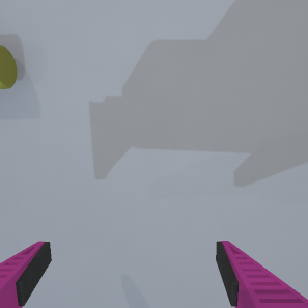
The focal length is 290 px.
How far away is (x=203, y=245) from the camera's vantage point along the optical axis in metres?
0.156

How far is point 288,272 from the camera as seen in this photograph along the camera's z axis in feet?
0.515

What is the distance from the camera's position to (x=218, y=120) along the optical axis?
134 mm

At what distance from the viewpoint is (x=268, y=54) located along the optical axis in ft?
0.402

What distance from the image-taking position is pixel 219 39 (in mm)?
122

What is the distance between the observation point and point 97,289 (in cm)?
17.2

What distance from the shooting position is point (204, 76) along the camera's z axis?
12.8cm

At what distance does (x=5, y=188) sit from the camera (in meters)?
0.155
